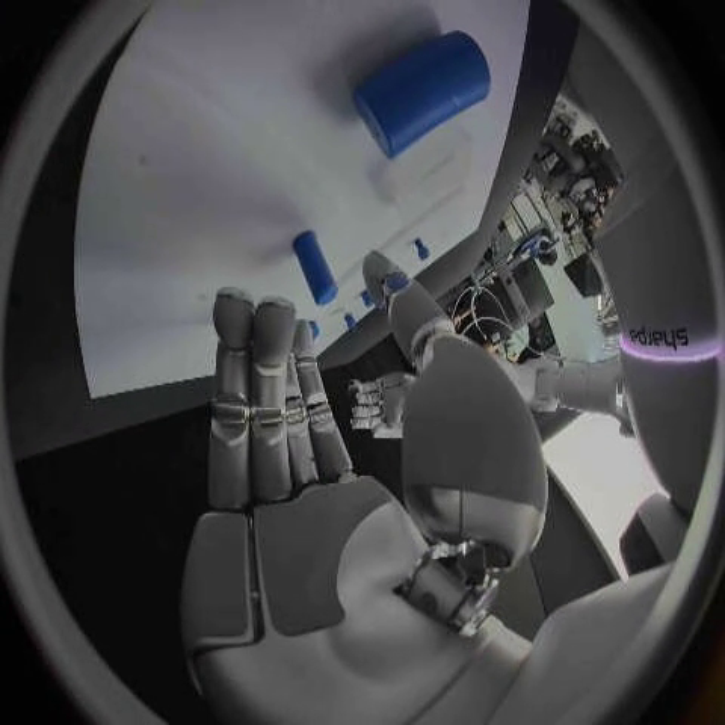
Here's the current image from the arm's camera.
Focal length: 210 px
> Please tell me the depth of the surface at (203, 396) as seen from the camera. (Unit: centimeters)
25.0
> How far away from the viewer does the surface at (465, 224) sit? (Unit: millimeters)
251
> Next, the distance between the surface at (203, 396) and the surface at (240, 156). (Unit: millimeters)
283
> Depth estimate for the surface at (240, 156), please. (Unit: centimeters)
6.4
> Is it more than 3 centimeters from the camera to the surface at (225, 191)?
Yes.
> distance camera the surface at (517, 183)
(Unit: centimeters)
20.5
